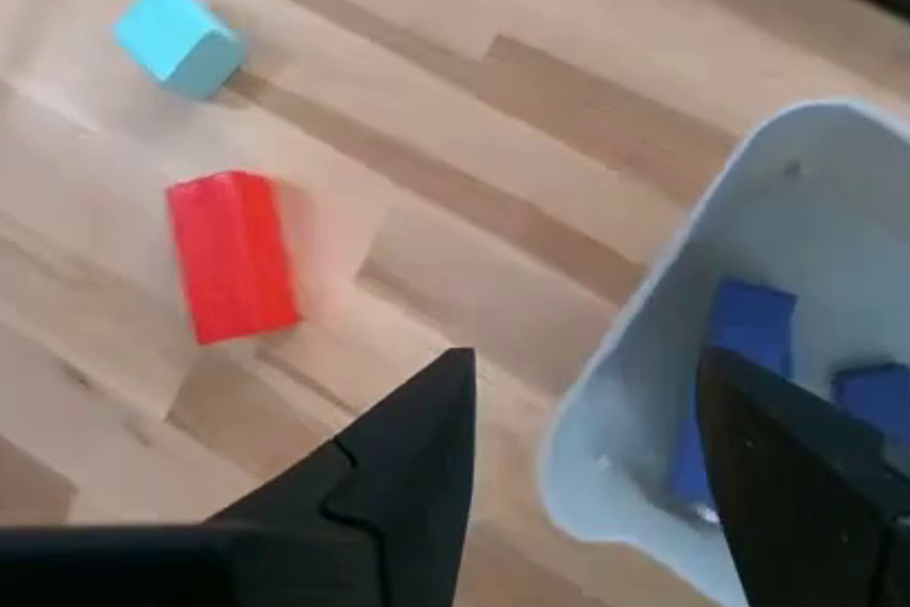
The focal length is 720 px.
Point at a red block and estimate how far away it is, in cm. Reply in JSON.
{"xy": [233, 260], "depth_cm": 26.2}
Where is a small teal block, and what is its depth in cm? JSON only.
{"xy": [180, 40], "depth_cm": 26.6}
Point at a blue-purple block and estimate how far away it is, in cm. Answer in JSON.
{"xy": [873, 391], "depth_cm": 25.0}
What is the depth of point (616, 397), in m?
0.276
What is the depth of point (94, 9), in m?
0.305
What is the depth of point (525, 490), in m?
0.280
